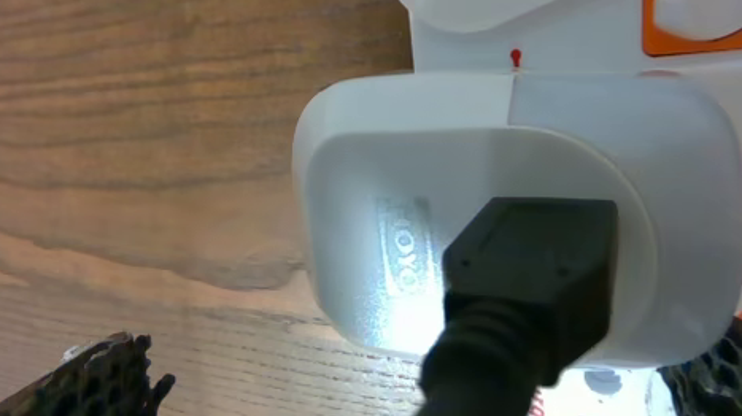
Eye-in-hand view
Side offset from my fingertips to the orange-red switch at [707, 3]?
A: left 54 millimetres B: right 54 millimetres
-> B
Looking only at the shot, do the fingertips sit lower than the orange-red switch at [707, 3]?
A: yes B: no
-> A
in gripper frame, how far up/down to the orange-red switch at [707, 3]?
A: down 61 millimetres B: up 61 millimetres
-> B
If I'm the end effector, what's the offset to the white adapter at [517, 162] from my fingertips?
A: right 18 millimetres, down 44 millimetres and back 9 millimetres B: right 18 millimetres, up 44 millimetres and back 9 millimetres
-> B
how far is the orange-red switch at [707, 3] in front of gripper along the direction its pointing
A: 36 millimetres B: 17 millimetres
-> B
